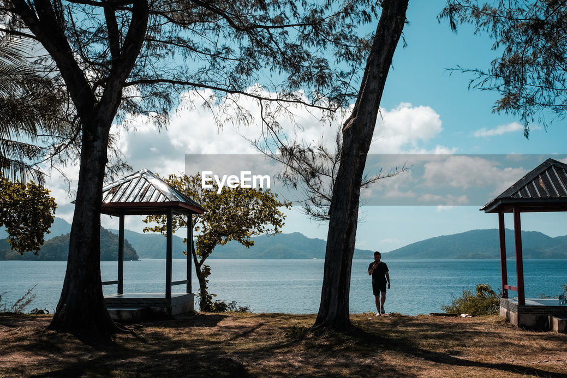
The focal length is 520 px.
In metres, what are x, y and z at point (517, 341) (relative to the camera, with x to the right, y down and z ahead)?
(3.78, 2.47, 8.45)

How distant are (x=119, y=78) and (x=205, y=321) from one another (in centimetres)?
551

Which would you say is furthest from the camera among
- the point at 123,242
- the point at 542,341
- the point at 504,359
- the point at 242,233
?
the point at 242,233

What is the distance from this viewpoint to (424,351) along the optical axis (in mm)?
7644

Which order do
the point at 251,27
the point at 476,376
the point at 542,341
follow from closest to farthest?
the point at 476,376
the point at 542,341
the point at 251,27

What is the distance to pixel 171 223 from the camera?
12.4 m

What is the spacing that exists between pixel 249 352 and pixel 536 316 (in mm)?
5831

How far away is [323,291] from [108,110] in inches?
207

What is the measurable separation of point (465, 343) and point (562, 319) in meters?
2.51

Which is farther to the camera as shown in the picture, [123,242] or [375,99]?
[123,242]

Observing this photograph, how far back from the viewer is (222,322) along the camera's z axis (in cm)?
1147

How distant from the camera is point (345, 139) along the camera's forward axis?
915 centimetres

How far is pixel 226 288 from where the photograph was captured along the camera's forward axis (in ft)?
224

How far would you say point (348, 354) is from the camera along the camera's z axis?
7317mm

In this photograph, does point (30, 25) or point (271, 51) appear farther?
point (271, 51)

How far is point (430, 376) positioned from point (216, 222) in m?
13.7

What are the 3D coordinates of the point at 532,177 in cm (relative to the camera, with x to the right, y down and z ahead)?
(509, -25, 1058)

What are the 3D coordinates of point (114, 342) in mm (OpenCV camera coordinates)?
(-2751, 2510, 8588)

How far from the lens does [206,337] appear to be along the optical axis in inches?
361

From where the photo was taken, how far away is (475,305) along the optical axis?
15.6 metres

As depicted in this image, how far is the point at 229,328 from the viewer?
10479 mm

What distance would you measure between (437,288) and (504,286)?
60029 mm

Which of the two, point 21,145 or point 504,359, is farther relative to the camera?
point 21,145
